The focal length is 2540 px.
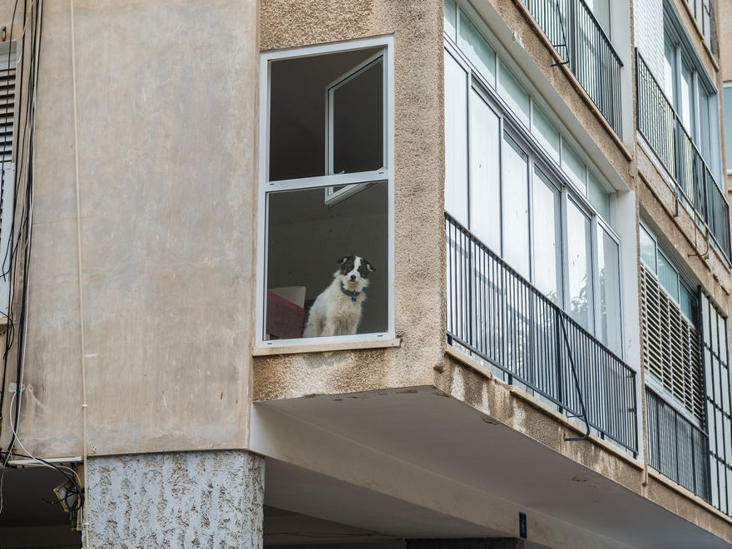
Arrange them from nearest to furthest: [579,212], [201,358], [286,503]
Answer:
[201,358] < [286,503] < [579,212]

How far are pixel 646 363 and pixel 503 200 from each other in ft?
22.8

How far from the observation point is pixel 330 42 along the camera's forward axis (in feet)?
55.6

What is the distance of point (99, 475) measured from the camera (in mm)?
16294

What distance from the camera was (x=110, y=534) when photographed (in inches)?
631

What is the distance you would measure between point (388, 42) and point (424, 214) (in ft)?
4.51

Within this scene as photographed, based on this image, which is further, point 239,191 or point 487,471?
point 487,471

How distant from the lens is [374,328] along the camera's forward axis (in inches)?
639

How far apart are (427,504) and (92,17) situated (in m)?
5.61

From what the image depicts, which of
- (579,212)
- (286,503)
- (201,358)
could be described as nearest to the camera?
(201,358)

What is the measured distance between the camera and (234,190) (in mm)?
16569

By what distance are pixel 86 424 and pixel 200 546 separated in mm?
1324

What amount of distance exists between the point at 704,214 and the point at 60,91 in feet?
57.4

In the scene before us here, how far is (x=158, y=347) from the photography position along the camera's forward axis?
53.9 ft

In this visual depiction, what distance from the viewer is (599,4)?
1086 inches

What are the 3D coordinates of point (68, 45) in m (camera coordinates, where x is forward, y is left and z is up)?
(17.84, 2.09, 1.61)

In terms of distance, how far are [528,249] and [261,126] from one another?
500cm

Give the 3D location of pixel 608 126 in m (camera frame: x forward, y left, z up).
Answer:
(25.14, -2.40, 1.47)

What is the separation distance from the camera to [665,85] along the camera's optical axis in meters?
31.7

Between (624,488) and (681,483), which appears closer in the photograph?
(624,488)

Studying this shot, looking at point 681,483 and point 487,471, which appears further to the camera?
point 681,483

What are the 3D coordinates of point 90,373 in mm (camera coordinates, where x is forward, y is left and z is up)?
(16623, 1804, -645)

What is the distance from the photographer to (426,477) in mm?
21309
